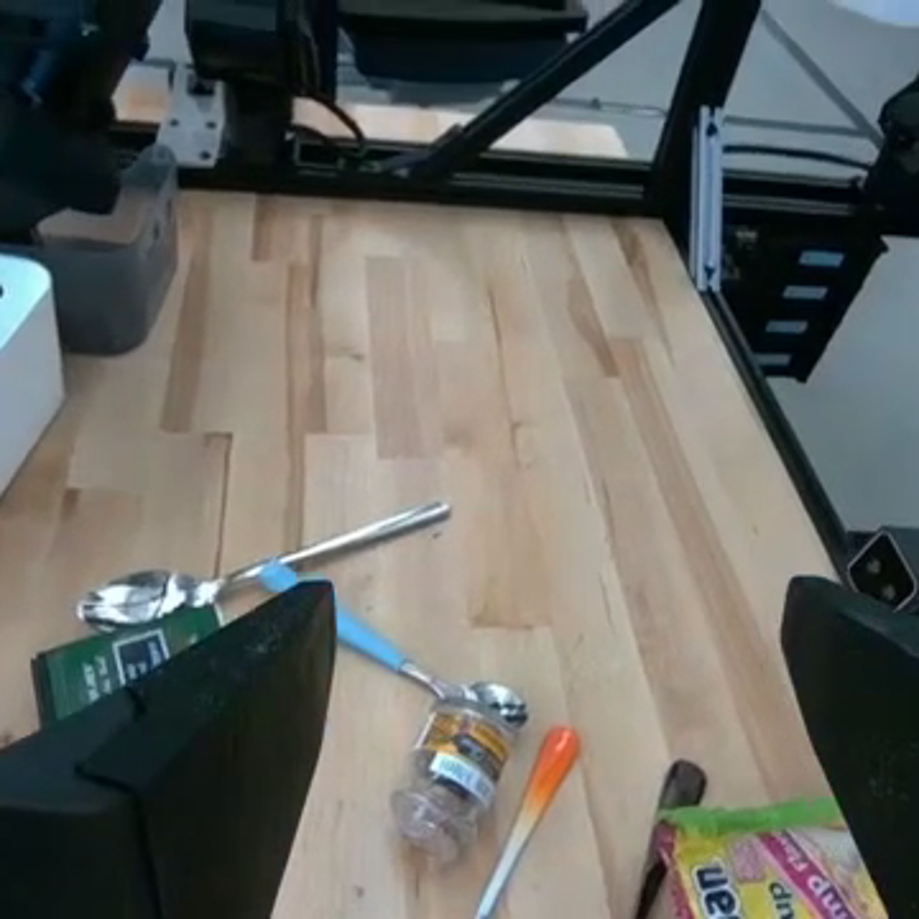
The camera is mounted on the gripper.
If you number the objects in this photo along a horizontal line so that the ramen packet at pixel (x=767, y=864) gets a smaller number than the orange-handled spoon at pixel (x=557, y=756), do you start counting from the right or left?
Right

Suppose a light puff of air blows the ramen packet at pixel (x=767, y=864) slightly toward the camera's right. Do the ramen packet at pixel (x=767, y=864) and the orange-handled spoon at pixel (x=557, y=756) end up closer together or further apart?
Further apart

